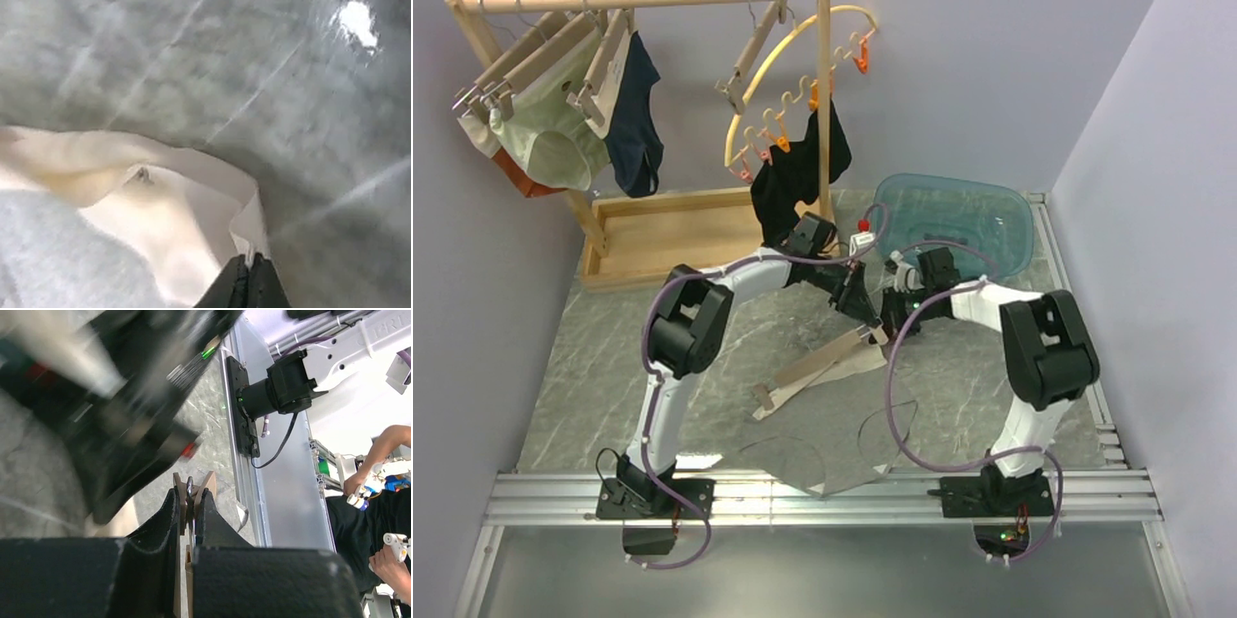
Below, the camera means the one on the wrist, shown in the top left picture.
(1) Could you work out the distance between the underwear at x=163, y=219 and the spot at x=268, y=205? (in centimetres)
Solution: It comes to 5.1 centimetres.
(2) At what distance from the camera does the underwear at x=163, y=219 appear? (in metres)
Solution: 0.207 metres from the camera.
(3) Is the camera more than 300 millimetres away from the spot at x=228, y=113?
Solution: Nope.
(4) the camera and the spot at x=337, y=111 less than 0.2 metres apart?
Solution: Yep.
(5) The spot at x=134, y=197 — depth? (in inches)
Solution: Depth: 8.5 inches.
